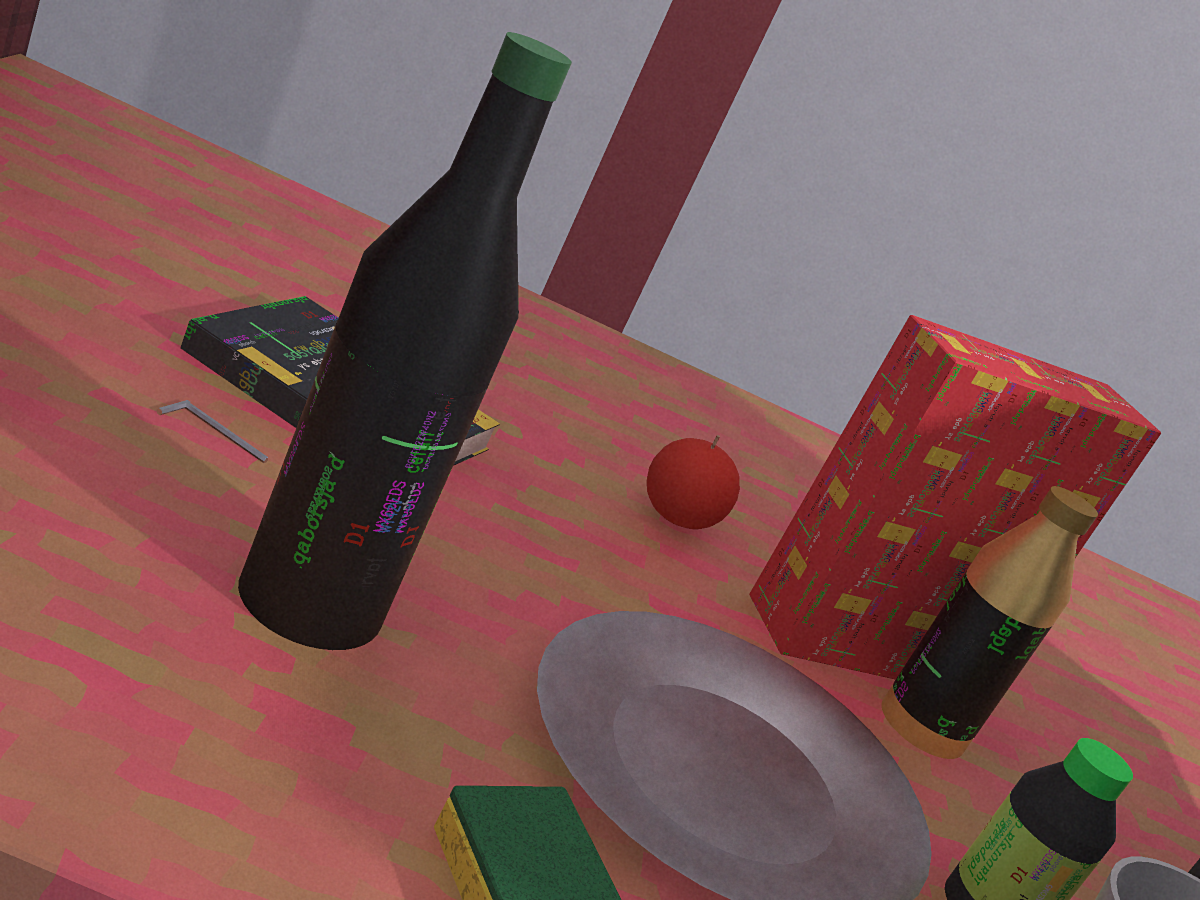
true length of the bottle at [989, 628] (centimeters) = 18
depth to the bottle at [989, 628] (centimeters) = 79
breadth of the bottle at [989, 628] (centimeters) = 6
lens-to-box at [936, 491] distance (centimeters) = 81
